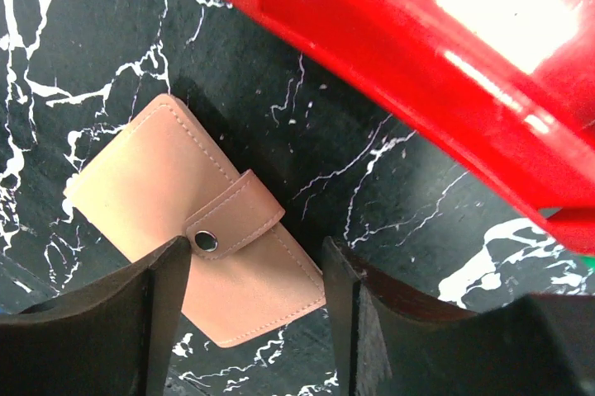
**Question:** What is the distance that the fingertips are from the wallet at pixel (161, 189) (mm)?
**Answer:** 43 mm

